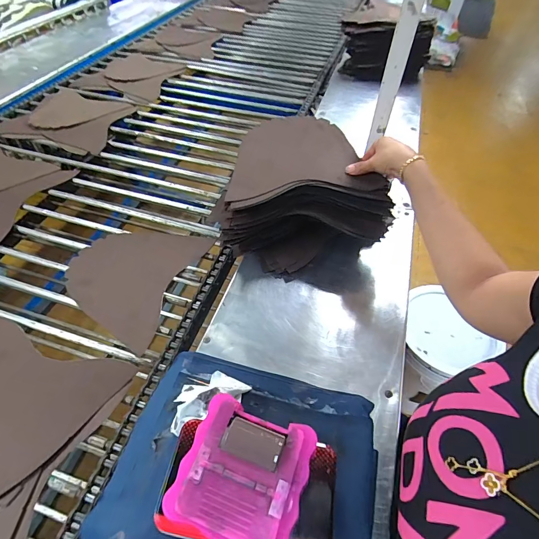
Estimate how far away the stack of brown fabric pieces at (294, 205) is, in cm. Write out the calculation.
Endpoints: (216, 207), (394, 207)
Real span: about 32.9 cm
Apparent span = 394 - 216 = 178 px
Focal length: about 340 px
Distance = focal length * real span / apparent span = 340 * 32.9 / 178 = 62.8 cm
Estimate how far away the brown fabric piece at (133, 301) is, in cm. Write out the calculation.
Endpoints: (208, 237), (135, 354)
Real span: about 25.1 cm
Apparent span = sqrt((208 - 135)^2 + (354 - 237)^2) = 138 px
Distance = focal length * real span / apparent span = 340 * 25.1 / 138 = 61.8 cm
